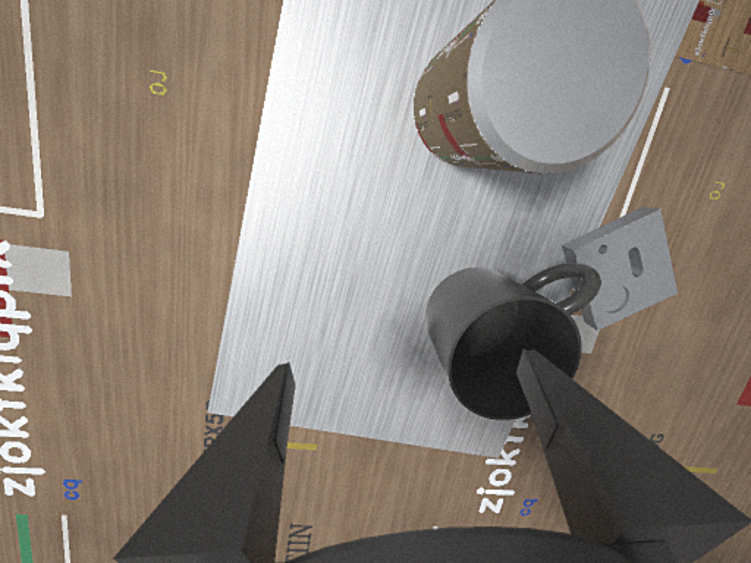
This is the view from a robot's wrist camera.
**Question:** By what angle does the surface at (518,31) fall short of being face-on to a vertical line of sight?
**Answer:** 0°

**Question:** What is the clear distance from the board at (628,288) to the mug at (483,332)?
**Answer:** 14mm

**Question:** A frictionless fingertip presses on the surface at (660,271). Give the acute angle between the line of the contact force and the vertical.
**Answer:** 0°

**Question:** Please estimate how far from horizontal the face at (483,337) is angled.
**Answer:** 0°

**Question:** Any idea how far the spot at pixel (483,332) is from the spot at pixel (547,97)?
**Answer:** 186mm

